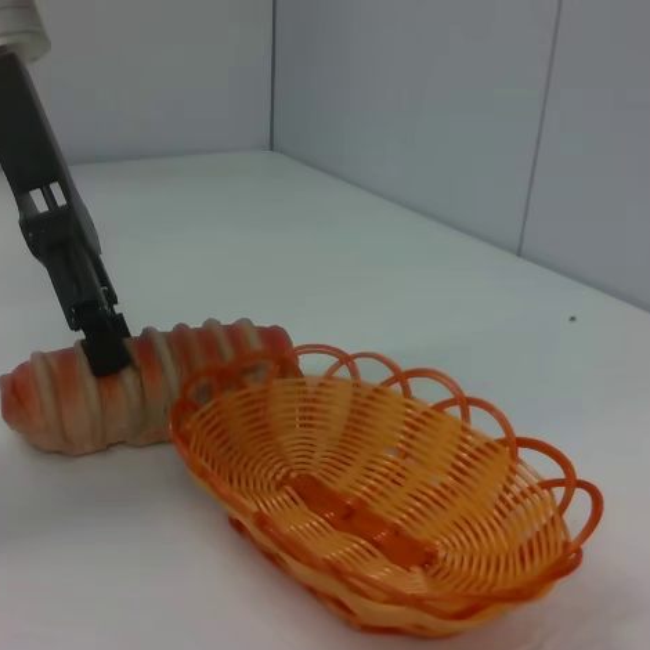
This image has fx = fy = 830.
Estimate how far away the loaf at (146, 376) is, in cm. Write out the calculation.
Actual size ≈ 5.0 cm
Endpoints: (139, 336), (158, 443)
Size in the image = √((158 - 139)² + (443 - 336)²) = 109 px
Distance = focal length · actual size / size in the image = 830 · 5.0 / 109 = 38.1 cm
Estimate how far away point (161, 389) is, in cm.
38.7
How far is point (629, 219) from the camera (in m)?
0.56
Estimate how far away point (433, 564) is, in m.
0.30
